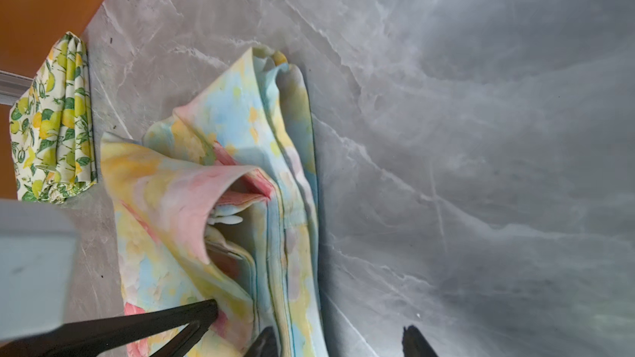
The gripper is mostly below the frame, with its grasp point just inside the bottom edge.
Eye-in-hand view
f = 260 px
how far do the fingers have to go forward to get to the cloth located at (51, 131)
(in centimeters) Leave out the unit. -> 24.7
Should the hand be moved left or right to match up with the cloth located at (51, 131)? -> left
